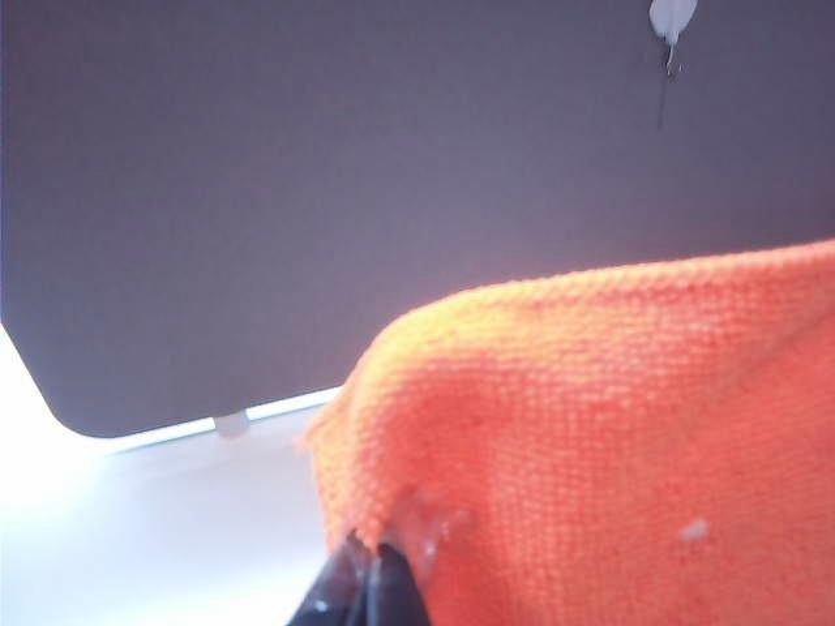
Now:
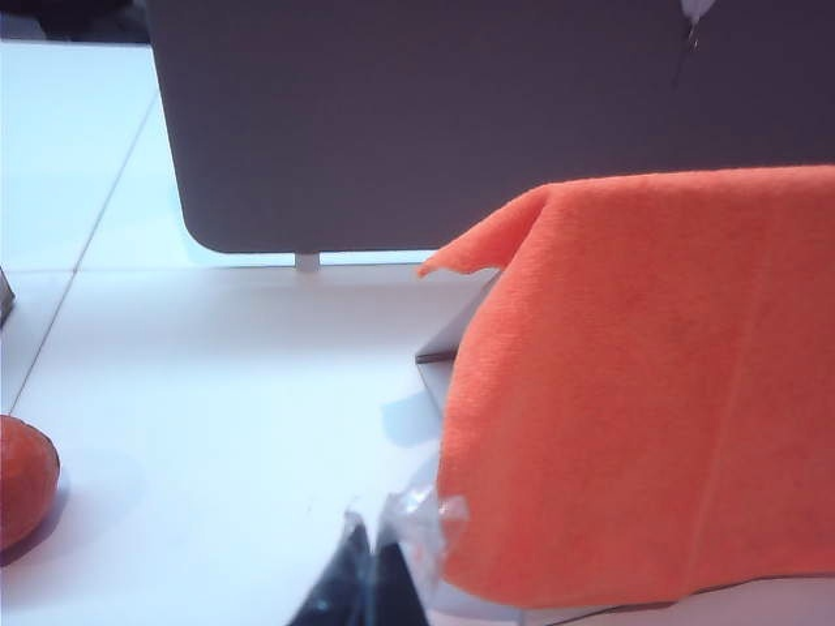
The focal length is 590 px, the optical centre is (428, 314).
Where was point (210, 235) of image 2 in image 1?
[90, 422]
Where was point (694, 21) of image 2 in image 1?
[672, 40]
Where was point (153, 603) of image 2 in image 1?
out of view
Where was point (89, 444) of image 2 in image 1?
out of view
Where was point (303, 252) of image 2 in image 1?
[220, 414]
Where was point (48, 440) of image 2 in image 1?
out of view
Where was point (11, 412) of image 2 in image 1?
out of view
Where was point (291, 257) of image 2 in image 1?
[207, 422]
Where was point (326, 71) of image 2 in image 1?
[190, 192]
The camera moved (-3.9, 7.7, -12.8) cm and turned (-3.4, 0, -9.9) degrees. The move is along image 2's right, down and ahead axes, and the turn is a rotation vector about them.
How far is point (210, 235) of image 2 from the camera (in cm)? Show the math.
In image 1: (90, 422)
Lens distortion: small
With the camera's turn undone = (90, 422) rotated by (3.4, 0, 9.9) degrees = (82, 327)
Disparity in x = 82 - 210 = -128 px
Pixels from centre = 82 - 428 = -346 px
Depth = (focal length · move right - pixels from centre · move ahead) / disparity = (590 · (-3.9) - (-346) · (-12.8)) / (-128) = (-2301 - 4428.8) / (-128) = -6729.8 / (-128) = 52.6 cm
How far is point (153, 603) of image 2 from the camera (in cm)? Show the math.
In image 1: out of view, so can't triangulate
Depth ≈ 31.2 cm
